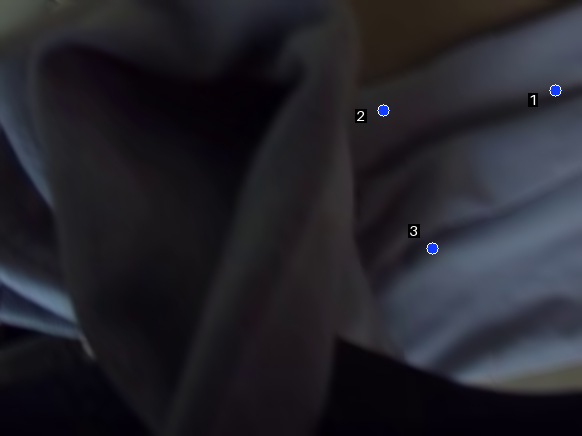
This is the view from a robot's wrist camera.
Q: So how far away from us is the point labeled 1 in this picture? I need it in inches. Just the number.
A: 8.6
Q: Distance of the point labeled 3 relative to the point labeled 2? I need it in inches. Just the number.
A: 3.0
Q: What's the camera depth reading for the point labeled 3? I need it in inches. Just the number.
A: 9.4
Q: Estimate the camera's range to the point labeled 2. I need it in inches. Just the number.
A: 9.4
